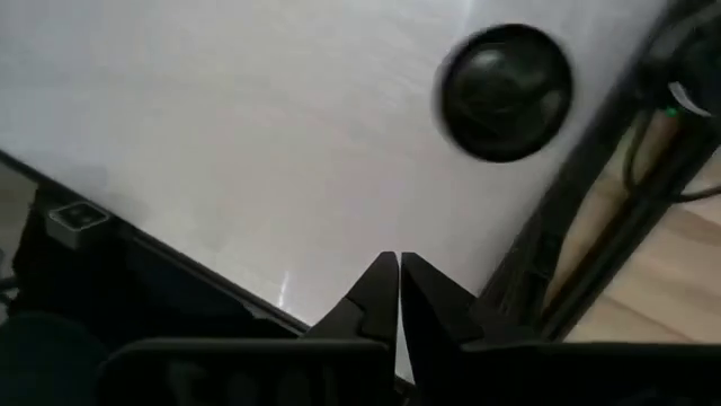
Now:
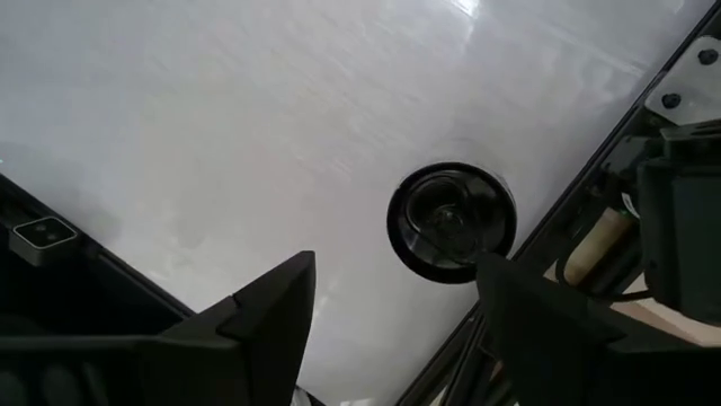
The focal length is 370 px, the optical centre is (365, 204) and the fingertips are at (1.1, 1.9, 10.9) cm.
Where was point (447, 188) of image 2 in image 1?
[496, 65]
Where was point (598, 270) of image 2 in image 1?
[650, 177]
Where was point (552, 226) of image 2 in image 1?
[597, 135]
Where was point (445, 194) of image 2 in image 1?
[492, 75]
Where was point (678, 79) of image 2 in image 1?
out of view
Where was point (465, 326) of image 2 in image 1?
[512, 256]
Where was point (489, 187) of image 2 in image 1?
[541, 59]
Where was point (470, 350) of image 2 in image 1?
[520, 273]
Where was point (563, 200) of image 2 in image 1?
[604, 108]
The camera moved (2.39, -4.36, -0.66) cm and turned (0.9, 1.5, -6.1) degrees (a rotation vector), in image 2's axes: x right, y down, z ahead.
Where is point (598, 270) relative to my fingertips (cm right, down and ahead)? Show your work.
Match in image 1: (650, 177)
Lens distortion: small
With the camera's turn undone = (650, 177) rotated by (-0.9, -1.5, 6.1) degrees = (636, 213)
Parallax in y = 213 - 270 = -57 px
Pixels from centre = 213 - 204 = 9 px
Depth = (focal length * move down - pixels from centre * move ahead) / parallax = (370 * (-4.36) - 9 * (-0.66)) / (-57) = (-1613.2 - (-5.94)) / (-57) = -1607.26 / (-57) = 28.2 cm
Right of the camera ≈ 18.0 cm
Down from the camera ≈ 5.1 cm
From the fingertips = (right, down, depth) - fingertips = (18.0, 5.1, 28.2) - (1.1, 1.9, 10.9) = (16.9, 3.2, 17.3) cm
Between the fingers? no
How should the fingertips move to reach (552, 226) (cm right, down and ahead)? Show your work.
Match in image 1: (597, 135)
Lens distortion: small
With the camera's turn undone = (597, 135) rotated by (-0.9, -1.5, 6.1) degrees = (589, 166)
Parallax in y = 166 - 226 = -60 px
Pixels from centre = 166 - 204 = -38 px
Depth = (focal length * move down - pixels from centre * move ahead) / parallax = (370 * (-4.36) - (-38) * (-0.66)) / (-60) = (-1613.2 - 25.08) / (-60) = -1638.28 / (-60) = 27.3 cm
Right of the camera = (x - centre x) * depth / focal length = (552 - 365) * 27.3 / 370 = 13.8 cm
Down from the camera = (y - centre y) * depth / focal length = (226 - 204) * 27.3 / 370 = 1.6 cm
From the fingertips = (right, down, depth) - fingertips = (13.8, 1.6, 27.3) - (1.1, 1.9, 10.9) = (12.7, -0.3, 16.4) cm
Between the fingers? no
